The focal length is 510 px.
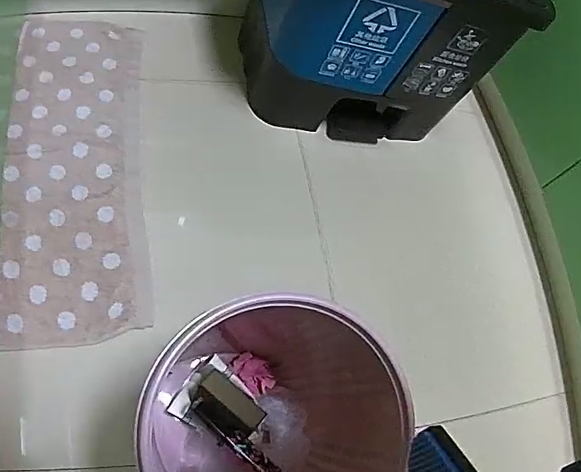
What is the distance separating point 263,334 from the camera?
1.549ft

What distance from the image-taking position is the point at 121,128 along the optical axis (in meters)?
0.749

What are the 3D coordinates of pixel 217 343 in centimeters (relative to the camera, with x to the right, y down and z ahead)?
(-7.3, 10.9, 50.7)

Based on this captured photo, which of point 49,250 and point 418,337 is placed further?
point 418,337

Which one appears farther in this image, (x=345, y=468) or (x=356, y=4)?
(x=356, y=4)

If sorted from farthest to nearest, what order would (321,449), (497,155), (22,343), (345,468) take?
(497,155)
(22,343)
(321,449)
(345,468)

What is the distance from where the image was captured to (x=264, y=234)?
2.461 feet

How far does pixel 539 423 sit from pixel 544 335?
166mm

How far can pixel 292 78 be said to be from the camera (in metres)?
0.750

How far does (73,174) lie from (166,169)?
0.138m

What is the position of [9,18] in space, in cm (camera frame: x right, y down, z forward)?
(-38.3, -32.6, 60.2)

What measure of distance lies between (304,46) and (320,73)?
0.179 feet

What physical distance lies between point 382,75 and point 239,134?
248mm

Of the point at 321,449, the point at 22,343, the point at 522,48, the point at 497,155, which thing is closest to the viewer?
the point at 321,449

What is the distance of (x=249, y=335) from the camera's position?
0.480m

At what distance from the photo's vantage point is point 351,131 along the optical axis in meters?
0.867

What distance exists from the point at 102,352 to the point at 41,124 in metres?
0.371

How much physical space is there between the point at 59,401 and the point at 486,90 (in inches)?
40.95

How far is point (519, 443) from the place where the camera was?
75.3cm

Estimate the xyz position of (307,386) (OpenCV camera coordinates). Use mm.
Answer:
(19, 153, 507)

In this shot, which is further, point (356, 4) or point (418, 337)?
point (418, 337)

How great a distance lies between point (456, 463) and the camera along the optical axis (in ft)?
0.310

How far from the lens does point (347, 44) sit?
0.676 m
